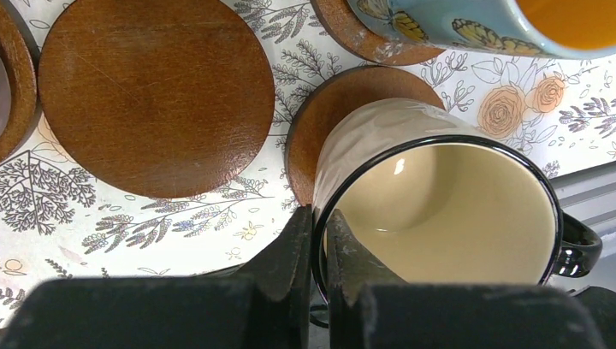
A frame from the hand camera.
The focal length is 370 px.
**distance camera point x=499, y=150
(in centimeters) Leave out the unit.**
11.4

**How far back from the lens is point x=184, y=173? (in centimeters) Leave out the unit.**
20.3

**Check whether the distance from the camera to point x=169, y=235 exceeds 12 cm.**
yes

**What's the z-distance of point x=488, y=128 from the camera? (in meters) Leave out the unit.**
0.255

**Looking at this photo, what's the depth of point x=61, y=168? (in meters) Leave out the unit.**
0.197

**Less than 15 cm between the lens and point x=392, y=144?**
yes

